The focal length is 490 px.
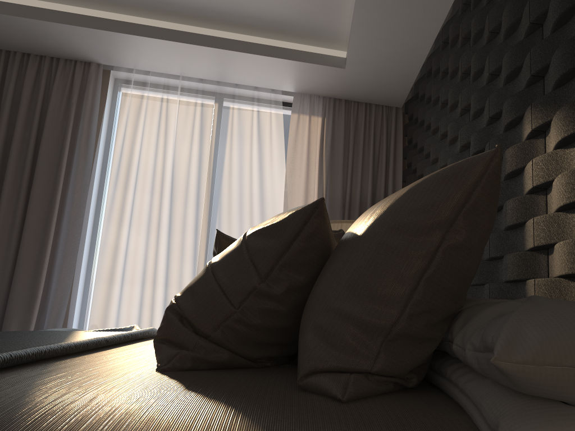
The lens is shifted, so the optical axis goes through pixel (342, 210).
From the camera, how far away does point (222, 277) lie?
1171 mm

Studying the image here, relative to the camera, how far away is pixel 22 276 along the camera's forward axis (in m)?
3.33

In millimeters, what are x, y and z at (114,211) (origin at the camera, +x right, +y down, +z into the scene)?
(-1680, 5, 3655)

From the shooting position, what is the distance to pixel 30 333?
1.63 metres

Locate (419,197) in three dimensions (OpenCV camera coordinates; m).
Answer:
(0.15, -0.03, 0.97)

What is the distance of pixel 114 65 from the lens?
152 inches

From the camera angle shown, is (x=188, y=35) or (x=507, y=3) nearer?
(x=507, y=3)

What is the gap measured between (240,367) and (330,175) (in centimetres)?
303

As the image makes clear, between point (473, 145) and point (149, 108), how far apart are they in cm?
268

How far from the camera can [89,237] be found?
3.62m

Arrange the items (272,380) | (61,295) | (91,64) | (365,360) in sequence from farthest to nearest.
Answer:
(91,64), (61,295), (272,380), (365,360)

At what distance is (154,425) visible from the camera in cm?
68

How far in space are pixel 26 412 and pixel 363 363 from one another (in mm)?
529

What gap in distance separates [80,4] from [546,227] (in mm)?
3349

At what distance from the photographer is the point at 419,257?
934 mm

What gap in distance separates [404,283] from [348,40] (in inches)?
111

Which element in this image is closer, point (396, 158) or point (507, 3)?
point (507, 3)

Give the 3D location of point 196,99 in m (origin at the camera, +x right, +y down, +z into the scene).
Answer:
(-1.17, -0.90, 3.98)

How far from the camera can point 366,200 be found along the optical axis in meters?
4.17

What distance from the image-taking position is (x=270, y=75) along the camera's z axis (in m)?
3.86

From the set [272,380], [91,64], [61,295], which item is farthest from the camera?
[91,64]

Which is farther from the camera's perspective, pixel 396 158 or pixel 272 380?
pixel 396 158

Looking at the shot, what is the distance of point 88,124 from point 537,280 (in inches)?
135
